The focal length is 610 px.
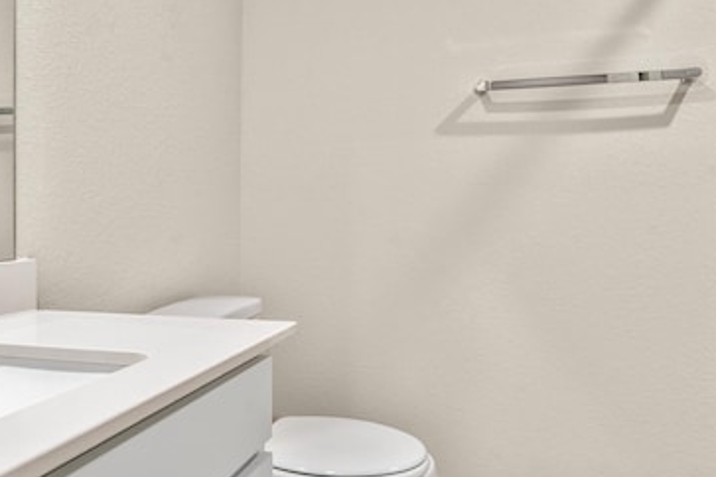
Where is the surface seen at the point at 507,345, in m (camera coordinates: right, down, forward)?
(0.47, 0.33, 1.89)

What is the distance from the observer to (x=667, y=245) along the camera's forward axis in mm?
1780

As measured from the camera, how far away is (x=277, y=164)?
6.78 ft

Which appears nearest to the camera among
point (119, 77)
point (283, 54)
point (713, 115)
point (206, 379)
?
point (206, 379)

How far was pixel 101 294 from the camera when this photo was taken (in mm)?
1394

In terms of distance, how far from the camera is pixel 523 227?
187 centimetres

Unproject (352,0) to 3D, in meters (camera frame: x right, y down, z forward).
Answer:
(-0.02, -0.79, 1.99)

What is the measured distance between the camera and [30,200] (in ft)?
4.07

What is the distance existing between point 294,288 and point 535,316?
30.9 inches

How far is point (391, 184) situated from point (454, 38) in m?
0.50

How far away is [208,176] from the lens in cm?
187

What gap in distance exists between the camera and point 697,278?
1.76 metres

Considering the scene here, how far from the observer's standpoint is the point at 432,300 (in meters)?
1.95

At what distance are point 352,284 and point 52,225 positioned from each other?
0.99 metres

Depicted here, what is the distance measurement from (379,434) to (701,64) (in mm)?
1383

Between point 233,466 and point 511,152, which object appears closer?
point 233,466

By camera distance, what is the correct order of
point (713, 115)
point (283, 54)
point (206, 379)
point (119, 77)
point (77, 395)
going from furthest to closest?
1. point (283, 54)
2. point (713, 115)
3. point (119, 77)
4. point (206, 379)
5. point (77, 395)

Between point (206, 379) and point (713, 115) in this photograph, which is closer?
point (206, 379)

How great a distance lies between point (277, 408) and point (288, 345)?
0.22 meters

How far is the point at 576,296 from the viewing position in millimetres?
1843

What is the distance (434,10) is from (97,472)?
1.72 m

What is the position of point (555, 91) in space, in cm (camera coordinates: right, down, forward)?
(60, -45, 183)
